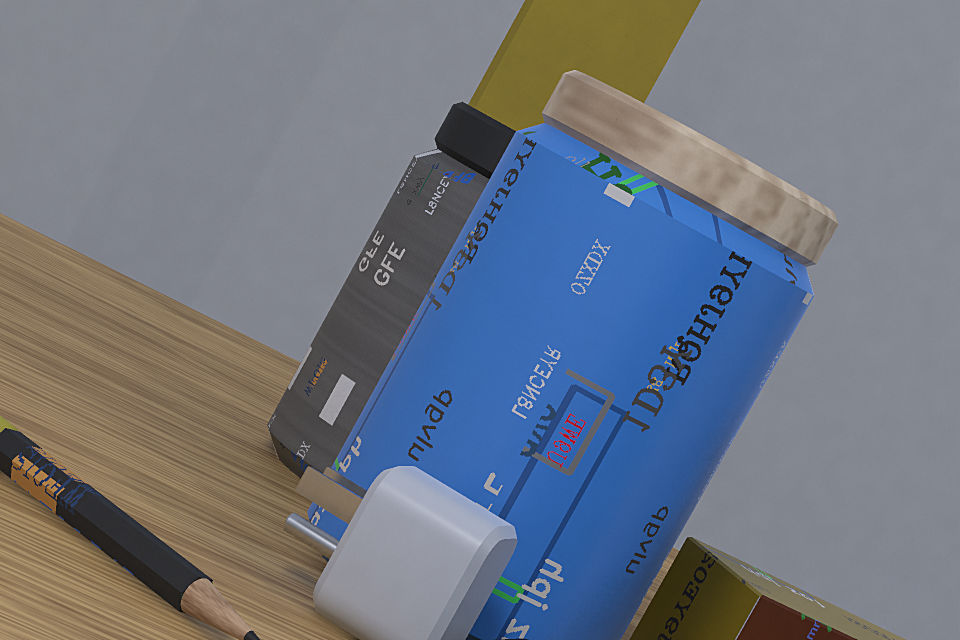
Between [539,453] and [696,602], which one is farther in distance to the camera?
[696,602]

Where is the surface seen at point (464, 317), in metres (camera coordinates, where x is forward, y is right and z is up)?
(0.574, -0.004, 0.001)

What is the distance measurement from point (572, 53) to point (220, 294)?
5.059 ft

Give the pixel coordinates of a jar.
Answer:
[593,351]

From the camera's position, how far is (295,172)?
4.33 m

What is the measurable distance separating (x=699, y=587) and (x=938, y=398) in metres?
4.57

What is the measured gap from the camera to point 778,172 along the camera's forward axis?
4789mm

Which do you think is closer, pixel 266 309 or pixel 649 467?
pixel 649 467

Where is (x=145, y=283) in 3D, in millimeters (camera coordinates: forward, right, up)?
(4266, -587, 64)

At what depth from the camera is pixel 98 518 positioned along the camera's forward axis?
1.591 feet

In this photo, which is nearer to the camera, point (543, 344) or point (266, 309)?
point (543, 344)

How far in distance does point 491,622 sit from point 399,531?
0.05 meters

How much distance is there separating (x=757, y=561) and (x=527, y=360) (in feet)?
15.02

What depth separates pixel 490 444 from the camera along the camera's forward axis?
1.850ft

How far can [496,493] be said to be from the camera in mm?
563

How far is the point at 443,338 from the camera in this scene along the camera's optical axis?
57.7 cm

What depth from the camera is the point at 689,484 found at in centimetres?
58.2

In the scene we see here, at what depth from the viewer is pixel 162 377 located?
0.71 m
